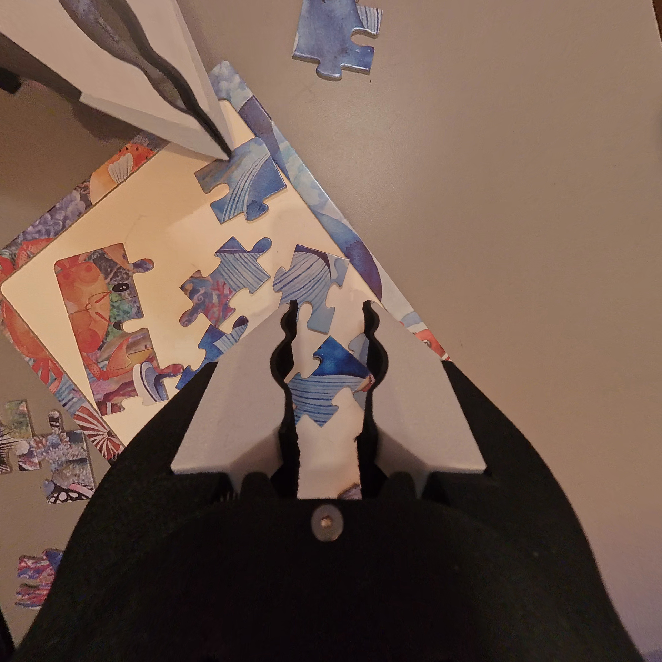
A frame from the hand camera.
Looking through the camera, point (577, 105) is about six inches away.
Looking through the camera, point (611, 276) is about six inches away.
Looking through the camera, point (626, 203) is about six inches away.
